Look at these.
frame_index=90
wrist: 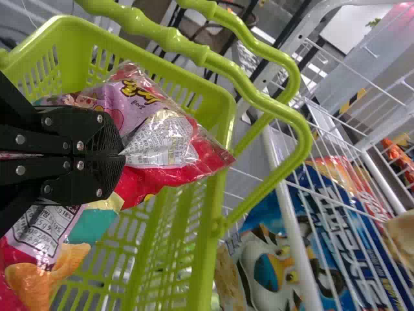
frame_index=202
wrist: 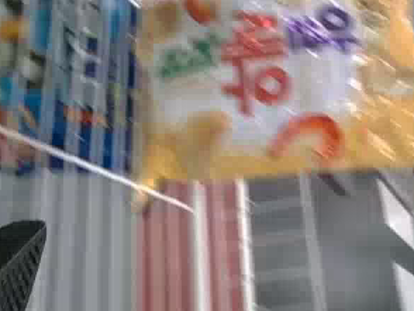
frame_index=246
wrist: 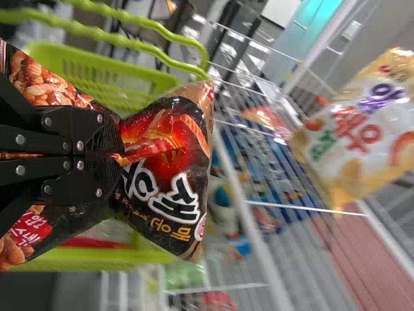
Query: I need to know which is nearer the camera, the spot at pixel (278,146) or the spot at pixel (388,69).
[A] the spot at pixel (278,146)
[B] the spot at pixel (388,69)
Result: B
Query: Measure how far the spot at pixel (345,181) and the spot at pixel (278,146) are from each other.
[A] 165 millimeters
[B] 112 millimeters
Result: A
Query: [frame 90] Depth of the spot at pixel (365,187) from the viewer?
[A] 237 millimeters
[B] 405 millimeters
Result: B
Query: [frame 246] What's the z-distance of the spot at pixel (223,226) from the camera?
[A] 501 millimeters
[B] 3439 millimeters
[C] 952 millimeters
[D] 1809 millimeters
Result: A
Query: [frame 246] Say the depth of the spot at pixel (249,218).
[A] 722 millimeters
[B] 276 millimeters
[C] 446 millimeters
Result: B
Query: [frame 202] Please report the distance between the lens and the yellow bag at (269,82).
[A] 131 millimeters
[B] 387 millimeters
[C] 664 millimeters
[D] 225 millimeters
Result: B
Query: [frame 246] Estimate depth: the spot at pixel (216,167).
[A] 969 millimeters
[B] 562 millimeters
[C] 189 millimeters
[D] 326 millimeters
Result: B
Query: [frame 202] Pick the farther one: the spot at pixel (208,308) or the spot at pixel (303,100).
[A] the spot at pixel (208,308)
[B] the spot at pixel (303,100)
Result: A
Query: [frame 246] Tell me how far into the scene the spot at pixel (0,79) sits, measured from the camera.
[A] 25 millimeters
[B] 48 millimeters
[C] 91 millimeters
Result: C
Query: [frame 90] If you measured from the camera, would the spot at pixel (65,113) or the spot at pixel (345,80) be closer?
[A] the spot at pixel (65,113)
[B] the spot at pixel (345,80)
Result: A
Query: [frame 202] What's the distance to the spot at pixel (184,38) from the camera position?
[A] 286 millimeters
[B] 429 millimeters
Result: B
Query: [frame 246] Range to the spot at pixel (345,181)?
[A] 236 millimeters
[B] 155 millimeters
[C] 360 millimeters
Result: C
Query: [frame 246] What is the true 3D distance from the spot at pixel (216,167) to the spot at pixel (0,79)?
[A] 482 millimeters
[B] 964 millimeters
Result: A
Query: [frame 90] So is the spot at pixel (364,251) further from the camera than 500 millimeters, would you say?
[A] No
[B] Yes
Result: A
